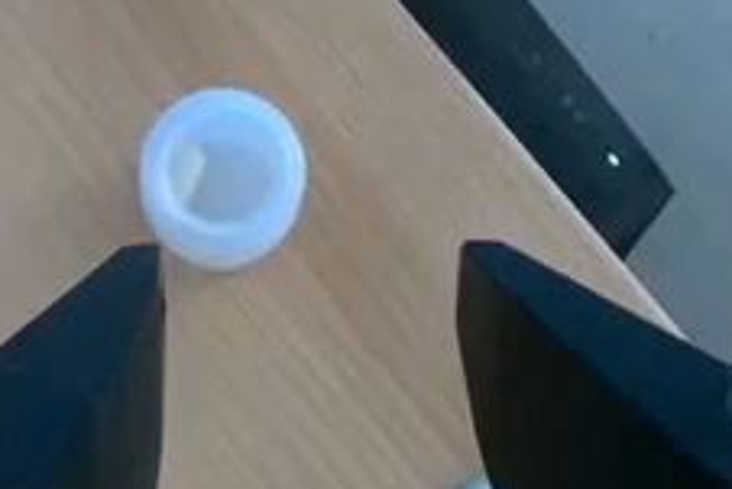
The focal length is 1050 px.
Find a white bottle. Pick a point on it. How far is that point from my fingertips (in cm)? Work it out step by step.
Where the fingertips would meet: pixel (329, 282), depth ~ 10.9 cm
White bottle: pixel (225, 179), depth ~ 19.5 cm
Ahead = object depth - fingertip depth = 19.5 - 10.9 = 8.6 cm
Right of the fingertips ~ -1.1 cm
Down from the fingertips ~ -0.4 cm
Distance = sqrt(ahead**2 + right**2 + down**2) = sqrt(8.6**2 + (-1.1)**2 + (-0.4)**2) = 8.7 cm
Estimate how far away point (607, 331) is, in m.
0.082
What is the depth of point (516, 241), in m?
0.260
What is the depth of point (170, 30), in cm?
26.8
